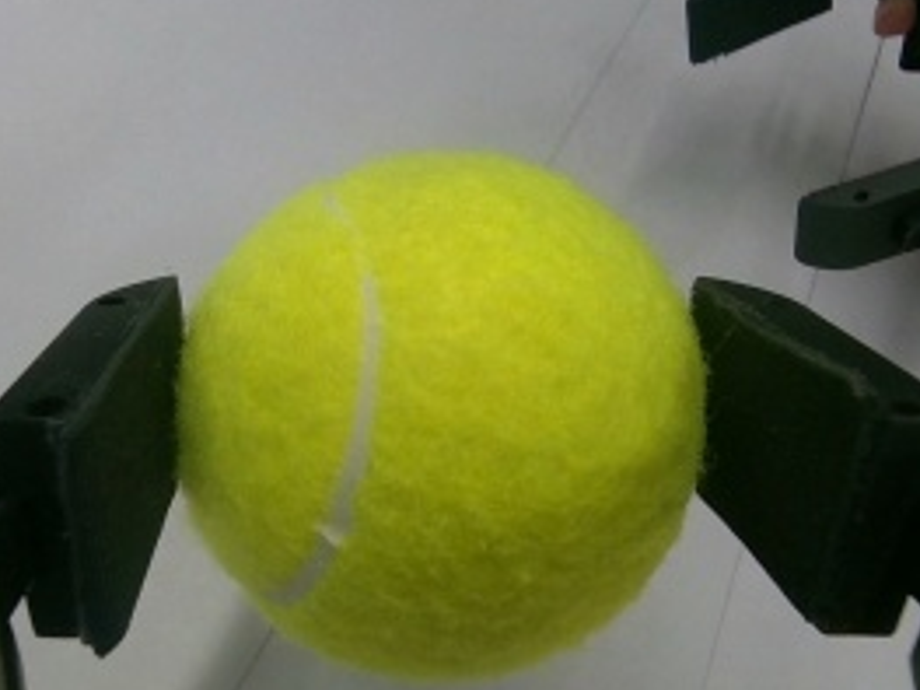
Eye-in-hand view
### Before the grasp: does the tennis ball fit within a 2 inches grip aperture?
no

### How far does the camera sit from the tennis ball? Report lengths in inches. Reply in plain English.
The range from the camera to the tennis ball is 3.1 inches.

